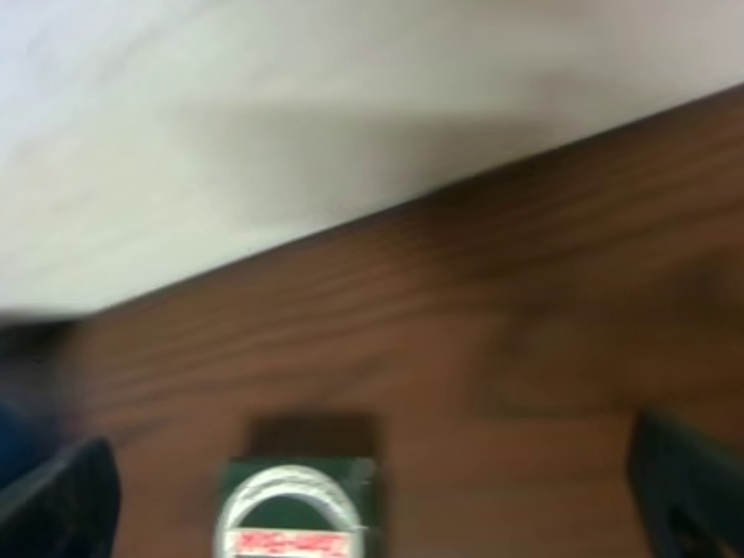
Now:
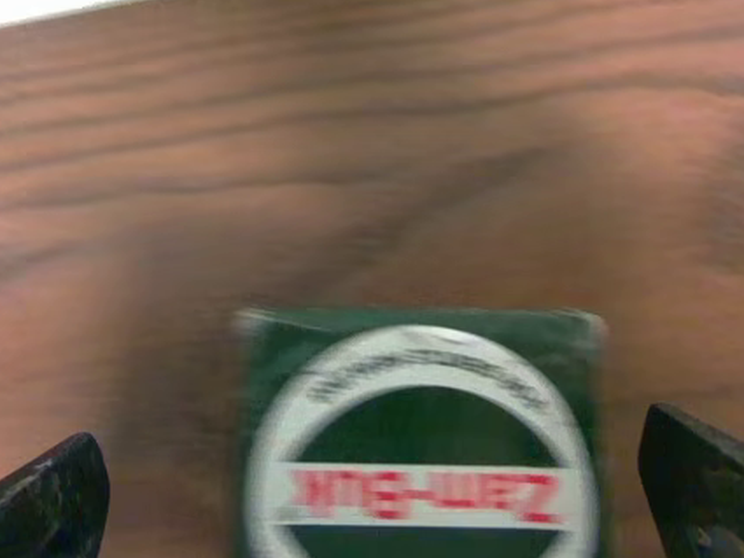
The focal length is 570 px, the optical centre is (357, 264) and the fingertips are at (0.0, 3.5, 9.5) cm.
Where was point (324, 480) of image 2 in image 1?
[249, 535]
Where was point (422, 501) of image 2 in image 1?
[289, 545]
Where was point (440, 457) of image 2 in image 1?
[296, 525]
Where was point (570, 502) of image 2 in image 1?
[352, 548]
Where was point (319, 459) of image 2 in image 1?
[247, 526]
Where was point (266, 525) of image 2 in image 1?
[225, 555]
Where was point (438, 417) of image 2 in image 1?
[296, 507]
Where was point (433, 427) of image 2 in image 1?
[294, 512]
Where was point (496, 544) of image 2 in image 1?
out of view
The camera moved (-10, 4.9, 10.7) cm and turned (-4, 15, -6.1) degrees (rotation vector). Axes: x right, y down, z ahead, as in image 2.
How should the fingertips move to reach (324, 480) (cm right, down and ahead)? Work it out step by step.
Same point in image 1: (249, 535)
Lens distortion: small
Without the rotation = (249, 535) rotated by (4, -15, 6.1) degrees = (60, 489)
Disparity in x = 60 - 324 = -264 px
Pixels from centre = 60 - 357 = -297 px
Depth = (focal length * move right - pixels from centre * move ahead) / disparity = (570 * (-10) - (-297) * 10.7) / (-264) = (-5700 - (-3177.9)) / (-264) = -2522.1 / (-264) = 9.6 cm
Right of the camera = (x - centre x) * depth / focal length = (324 - 357) * 9.6 / 570 = -0.6 cm
Down from the camera = (y - centre y) * depth / focal length = (480 - 264) * 9.6 / 570 = 3.6 cm
From the fingertips = (right, down, depth) - fingertips = (-0.6, 3.6, 9.6) - (0.0, 3.5, 9.5) = (-0.6, 0.1, 0.1) cm
Between the fingers? yes
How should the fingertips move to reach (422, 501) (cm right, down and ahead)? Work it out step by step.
Same point in image 1: (289, 545)
Lens distortion: small
Without the rotation = (289, 545) rotated by (4, -15, 6.1) degrees = (104, 499)
Disparity in x = 104 - 422 = -318 px
Pixels from centre = 104 - 357 = -253 px
Depth = (focal length * move right - pixels from centre * move ahead) / disparity = (570 * (-10) - (-253) * 10.7) / (-318) = (-5700 - (-2707.1)) / (-318) = -2992.9 / (-318) = 9.4 cm
Right of the camera = (x - centre x) * depth / focal length = (422 - 357) * 9.4 / 570 = 1.1 cm
Down from the camera = (y - centre y) * depth / focal length = (501 - 264) * 9.4 / 570 = 3.9 cm
From the fingertips = (right, down, depth) - fingertips = (1.1, 3.9, 9.4) - (0.0, 3.5, 9.5) = (1.1, 0.4, -0.1) cm
Between the fingers? yes
